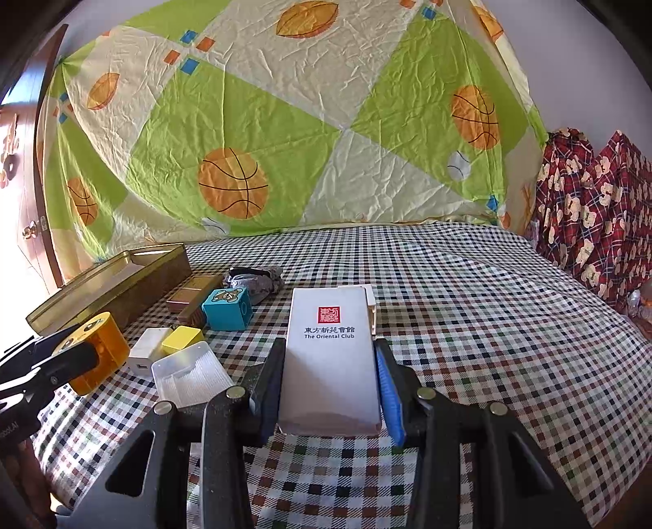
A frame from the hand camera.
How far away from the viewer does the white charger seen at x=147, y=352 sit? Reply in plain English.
Along the camera's viewing axis, the white charger seen at x=147, y=352 is 16.4 centimetres out.
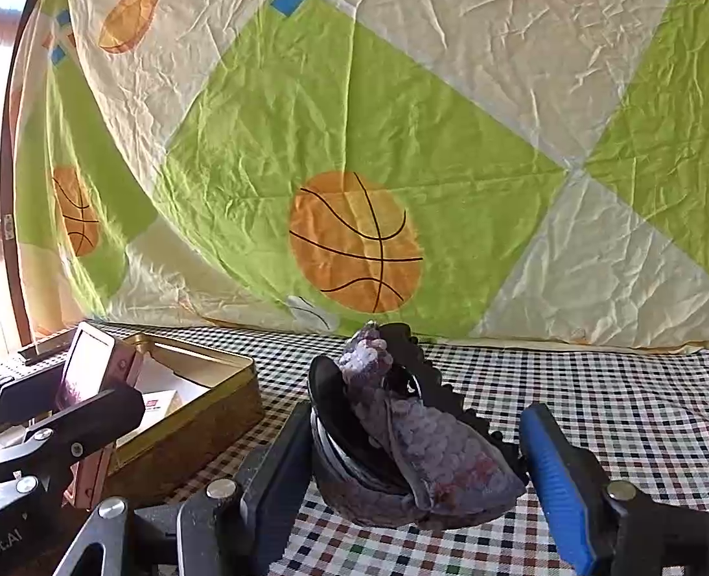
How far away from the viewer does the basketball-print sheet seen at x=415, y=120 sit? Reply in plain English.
Along the camera's viewing axis, the basketball-print sheet seen at x=415, y=120 is 39.2 centimetres out.
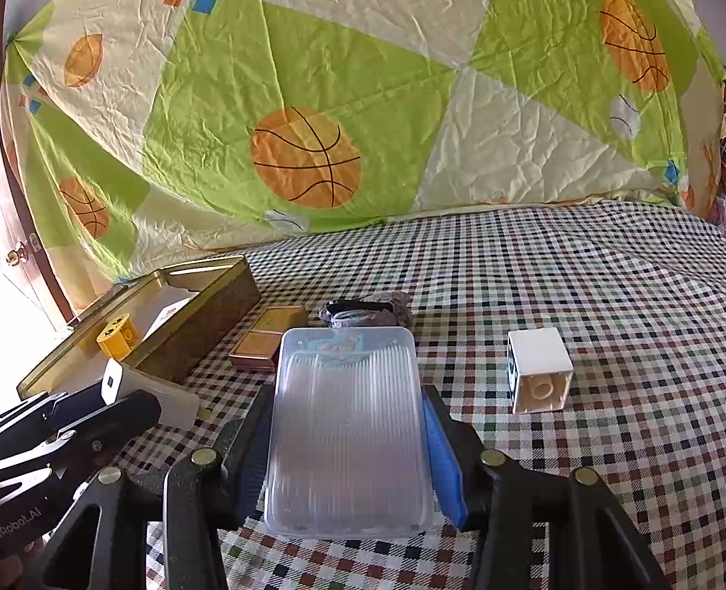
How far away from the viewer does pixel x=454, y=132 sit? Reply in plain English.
Along the camera's viewing axis, pixel x=454, y=132 is 39.0 centimetres out.
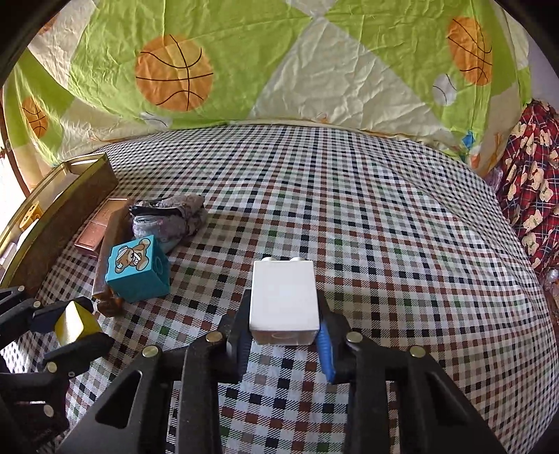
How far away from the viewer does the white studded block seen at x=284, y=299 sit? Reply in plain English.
Along the camera's viewing axis, the white studded block seen at x=284, y=299 is 9.7 centimetres out.
